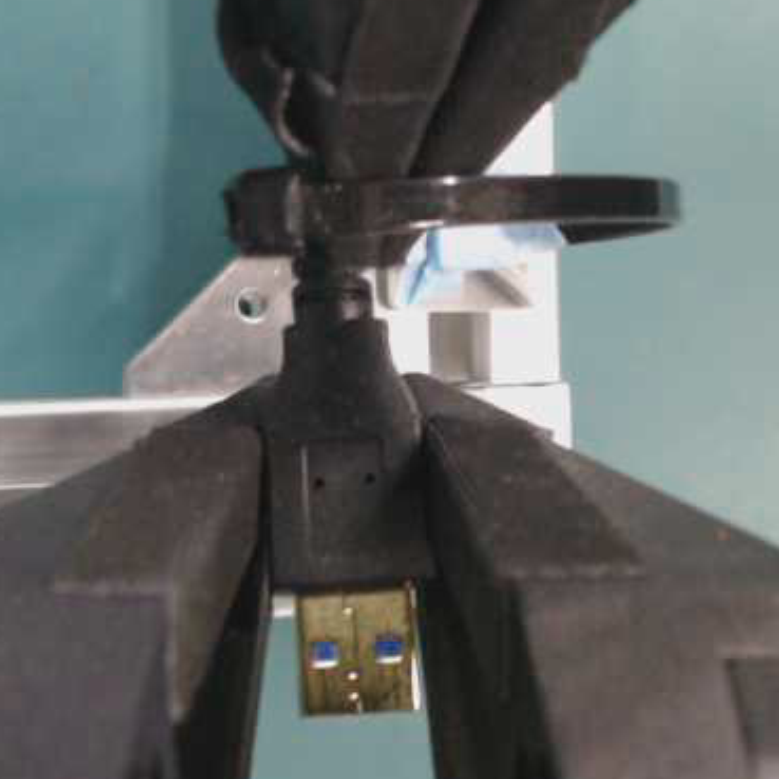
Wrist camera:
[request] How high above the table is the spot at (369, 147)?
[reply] ~9.6 cm
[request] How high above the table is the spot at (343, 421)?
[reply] ~8.4 cm
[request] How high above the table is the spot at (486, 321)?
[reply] ~2.9 cm
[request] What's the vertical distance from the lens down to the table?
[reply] ~20.3 cm
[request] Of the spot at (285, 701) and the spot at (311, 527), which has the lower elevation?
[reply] the spot at (285, 701)
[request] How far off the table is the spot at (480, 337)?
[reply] ~2.8 cm
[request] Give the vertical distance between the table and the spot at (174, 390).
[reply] ~2.4 cm
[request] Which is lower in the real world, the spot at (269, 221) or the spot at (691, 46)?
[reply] the spot at (691, 46)
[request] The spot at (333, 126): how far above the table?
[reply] ~10.0 cm
